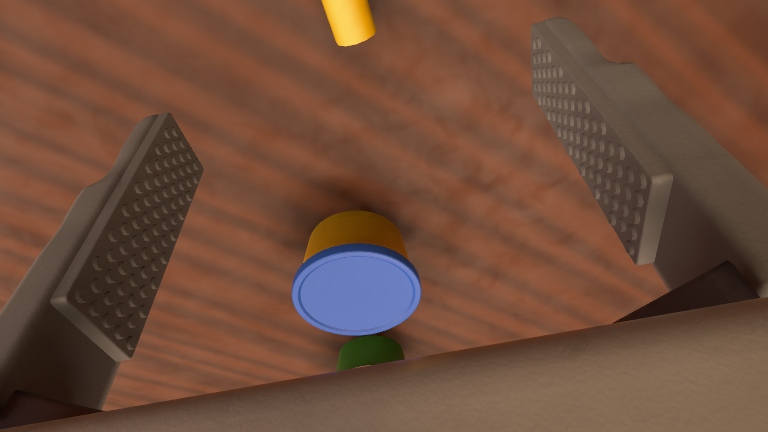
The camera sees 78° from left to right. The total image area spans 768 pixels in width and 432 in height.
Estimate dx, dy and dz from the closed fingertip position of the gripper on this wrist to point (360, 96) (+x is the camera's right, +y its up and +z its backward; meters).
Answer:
(-0.007, 0.051, -0.195)

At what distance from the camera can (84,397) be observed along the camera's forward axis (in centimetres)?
9.3

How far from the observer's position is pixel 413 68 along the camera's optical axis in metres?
0.33

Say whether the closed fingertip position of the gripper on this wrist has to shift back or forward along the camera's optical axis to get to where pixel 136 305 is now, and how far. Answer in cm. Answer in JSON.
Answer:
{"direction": "back", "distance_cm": 3.5}

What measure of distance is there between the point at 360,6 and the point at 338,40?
0.02 meters

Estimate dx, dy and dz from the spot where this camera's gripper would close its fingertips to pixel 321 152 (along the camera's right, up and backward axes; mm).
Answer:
(-38, 15, -223)

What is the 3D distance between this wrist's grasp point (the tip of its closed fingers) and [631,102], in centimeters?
7.7

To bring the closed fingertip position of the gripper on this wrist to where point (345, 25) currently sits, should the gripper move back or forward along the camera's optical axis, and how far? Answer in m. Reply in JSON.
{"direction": "forward", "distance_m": 0.137}

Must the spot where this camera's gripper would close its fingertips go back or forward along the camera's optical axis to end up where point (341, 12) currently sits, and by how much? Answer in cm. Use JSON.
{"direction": "forward", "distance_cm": 13.2}

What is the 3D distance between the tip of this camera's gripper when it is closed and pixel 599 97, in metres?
0.07

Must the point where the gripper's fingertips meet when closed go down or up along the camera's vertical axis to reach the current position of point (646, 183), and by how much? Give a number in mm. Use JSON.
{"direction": "down", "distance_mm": 28}

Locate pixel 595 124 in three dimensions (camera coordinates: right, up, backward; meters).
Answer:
(0.043, 0.019, -0.097)

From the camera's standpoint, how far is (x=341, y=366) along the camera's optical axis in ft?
1.65

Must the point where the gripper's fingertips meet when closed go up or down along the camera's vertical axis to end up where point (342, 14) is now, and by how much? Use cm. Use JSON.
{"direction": "up", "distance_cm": 8.2}

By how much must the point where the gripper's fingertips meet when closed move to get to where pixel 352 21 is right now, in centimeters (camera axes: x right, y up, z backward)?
(-0.9, 8.0, -13.6)

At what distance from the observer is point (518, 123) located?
35.8cm

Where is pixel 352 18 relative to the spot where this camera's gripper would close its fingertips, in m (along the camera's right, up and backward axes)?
(-0.009, 0.081, -0.135)

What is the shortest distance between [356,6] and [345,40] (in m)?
0.02

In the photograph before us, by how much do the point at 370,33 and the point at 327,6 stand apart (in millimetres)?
29

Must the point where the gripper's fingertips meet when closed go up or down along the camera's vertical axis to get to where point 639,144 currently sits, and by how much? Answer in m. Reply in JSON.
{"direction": "down", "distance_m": 0.021}
